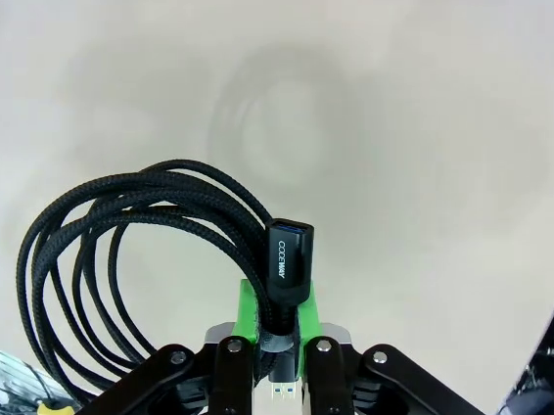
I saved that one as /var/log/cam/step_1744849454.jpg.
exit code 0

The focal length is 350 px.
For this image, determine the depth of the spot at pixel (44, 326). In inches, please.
5.2
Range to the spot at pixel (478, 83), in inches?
10.2
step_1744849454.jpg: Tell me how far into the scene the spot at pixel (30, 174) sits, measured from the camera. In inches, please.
11.8
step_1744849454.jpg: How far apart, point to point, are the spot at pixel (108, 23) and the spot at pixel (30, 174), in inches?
6.7
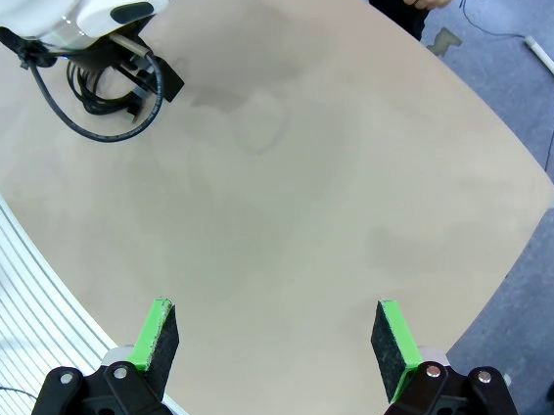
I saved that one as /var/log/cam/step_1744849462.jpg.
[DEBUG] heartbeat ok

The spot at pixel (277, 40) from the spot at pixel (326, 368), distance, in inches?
17.3
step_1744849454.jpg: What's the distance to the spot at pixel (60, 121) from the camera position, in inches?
11.2
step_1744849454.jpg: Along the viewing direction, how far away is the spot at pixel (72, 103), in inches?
11.0
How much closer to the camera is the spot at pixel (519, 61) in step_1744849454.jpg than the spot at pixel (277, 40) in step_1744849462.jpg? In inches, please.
8.0
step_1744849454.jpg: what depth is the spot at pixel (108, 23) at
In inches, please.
10.2
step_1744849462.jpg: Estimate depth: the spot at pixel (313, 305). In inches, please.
16.5
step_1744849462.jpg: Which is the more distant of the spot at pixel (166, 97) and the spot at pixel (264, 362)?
spot at pixel (264, 362)
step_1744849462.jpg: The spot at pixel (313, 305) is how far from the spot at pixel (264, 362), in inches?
3.8
